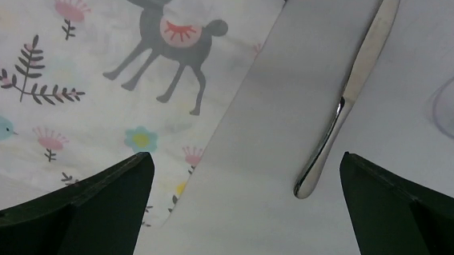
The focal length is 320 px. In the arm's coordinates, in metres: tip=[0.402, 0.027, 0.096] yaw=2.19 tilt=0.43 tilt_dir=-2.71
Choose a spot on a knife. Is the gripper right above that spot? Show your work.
Knife: at (379, 29)
Going straight down, the gripper lands at: (235, 92)
Offset right in the image ≈ 0.101 m
Offset up in the image ≈ 0.043 m
Image right, in the arm's axes = (cos(yaw), sin(yaw)) = (cos(2.19), sin(2.19)) = (-0.580, 0.814)
Image up, in the arm's axes = (-sin(yaw), cos(yaw)) = (-0.814, -0.580)
Move = offset right · image right + offset up · image up = 0.101 · (-0.580, 0.814) + 0.043 · (-0.814, -0.580) = (-0.094, 0.057) m
New position = tip + move = (0.402, 0.027) + (-0.094, 0.057) = (0.308, 0.084) m
Distance to move = √((-0.094)² + 0.057²) = 0.110 m
Lined up (within 0.02 m)? 0.110 ≥ 0.02, so no
